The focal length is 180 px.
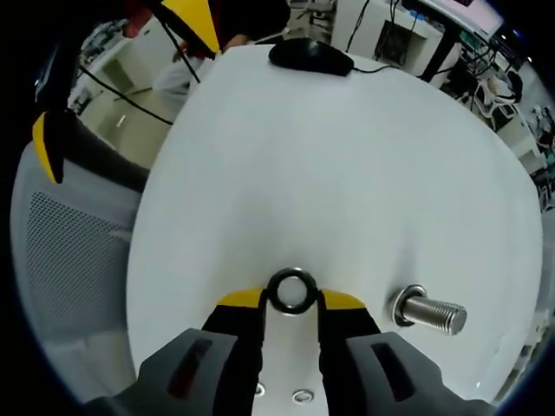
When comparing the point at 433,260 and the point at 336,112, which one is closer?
the point at 433,260

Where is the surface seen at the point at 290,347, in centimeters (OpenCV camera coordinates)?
(0.5, 10.2, 11.2)

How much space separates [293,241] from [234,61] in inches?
10.27

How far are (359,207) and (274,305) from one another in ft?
0.321

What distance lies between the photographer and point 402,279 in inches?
4.77

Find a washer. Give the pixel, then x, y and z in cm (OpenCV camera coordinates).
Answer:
(292,292), at (0.6, 5.7, 12.3)

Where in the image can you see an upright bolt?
[429,313]

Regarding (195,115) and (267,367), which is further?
(195,115)

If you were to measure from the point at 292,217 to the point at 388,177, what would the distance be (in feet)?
0.308

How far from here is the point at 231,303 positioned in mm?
84

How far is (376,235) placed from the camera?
0.430 ft

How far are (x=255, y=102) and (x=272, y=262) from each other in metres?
0.158

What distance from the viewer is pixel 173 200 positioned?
0.143 metres

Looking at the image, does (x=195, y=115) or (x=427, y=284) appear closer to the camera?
(x=427, y=284)

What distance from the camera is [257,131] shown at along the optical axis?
157 mm

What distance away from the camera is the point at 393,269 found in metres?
0.124

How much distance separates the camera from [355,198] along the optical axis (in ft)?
0.456

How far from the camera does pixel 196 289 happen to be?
0.406 feet

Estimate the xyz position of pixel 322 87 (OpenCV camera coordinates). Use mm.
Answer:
(44, -143, 173)
